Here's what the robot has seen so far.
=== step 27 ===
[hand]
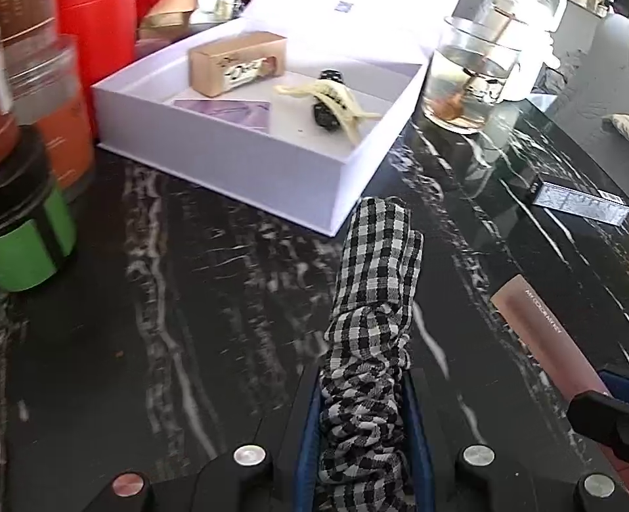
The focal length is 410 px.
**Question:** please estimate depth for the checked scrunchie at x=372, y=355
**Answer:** 106 mm.

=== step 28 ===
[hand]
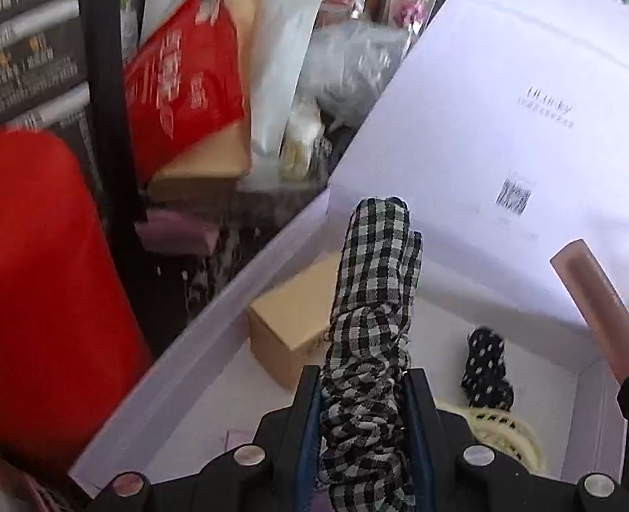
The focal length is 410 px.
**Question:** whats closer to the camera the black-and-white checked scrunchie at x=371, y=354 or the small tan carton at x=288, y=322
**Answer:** The black-and-white checked scrunchie.

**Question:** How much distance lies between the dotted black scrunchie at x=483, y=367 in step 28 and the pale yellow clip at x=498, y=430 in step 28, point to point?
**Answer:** 51 mm.

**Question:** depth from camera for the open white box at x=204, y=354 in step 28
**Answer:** 194 mm.

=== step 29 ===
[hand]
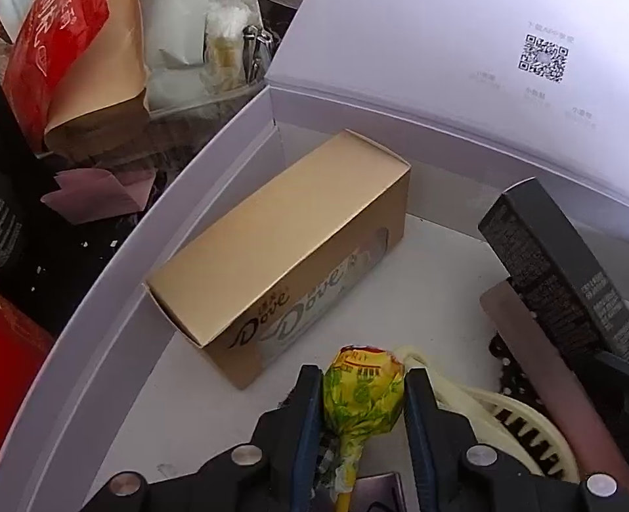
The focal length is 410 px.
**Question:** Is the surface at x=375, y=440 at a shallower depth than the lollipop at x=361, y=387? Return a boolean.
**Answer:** False

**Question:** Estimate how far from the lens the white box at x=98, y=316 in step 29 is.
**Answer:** 120 mm.

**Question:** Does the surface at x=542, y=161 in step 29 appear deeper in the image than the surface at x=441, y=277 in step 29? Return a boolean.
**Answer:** False

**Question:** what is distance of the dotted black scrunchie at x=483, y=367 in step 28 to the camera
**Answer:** 215 mm.

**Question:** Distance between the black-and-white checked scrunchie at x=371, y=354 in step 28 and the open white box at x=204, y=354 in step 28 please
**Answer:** 116 mm.

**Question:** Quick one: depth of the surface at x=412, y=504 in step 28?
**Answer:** 91 mm.

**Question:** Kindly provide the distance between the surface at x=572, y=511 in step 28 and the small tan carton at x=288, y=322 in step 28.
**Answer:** 155 mm.

